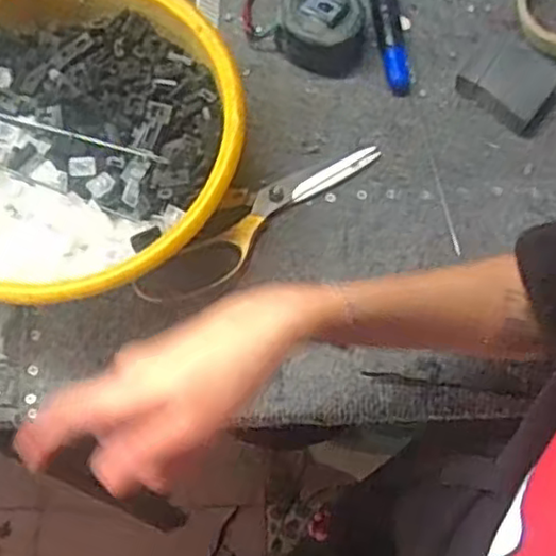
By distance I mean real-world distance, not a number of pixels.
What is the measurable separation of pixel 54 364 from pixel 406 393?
0.237 metres

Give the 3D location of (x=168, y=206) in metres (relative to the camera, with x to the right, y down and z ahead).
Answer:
(-0.069, -0.045, 0.480)

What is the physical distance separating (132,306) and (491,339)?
23.6 centimetres

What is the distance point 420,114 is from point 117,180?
23.7 cm

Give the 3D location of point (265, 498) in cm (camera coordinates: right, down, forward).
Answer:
(-2.4, 41.3, 141.7)

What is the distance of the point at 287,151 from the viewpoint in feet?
1.863

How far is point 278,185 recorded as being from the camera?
1.810 ft

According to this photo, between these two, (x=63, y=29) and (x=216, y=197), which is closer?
(x=216, y=197)

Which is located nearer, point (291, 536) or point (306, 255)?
point (306, 255)

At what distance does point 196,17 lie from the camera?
50.4 cm

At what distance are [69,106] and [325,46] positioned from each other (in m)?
0.191

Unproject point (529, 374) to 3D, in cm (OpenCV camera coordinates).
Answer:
(16.8, 6.4, 50.4)

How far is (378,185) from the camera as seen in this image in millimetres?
558

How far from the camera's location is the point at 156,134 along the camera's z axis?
509 mm

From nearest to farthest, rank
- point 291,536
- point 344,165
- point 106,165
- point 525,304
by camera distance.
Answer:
point 525,304, point 106,165, point 344,165, point 291,536

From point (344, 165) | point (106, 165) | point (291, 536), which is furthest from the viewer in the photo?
point (291, 536)

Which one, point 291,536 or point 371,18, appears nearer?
point 371,18

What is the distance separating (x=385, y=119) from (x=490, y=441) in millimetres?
248

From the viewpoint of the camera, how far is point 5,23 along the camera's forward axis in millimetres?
533

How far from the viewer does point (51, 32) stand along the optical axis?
54.3 cm

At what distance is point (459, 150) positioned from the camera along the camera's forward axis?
56.9 centimetres

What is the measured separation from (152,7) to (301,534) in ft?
3.494

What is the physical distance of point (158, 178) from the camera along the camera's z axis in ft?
1.630
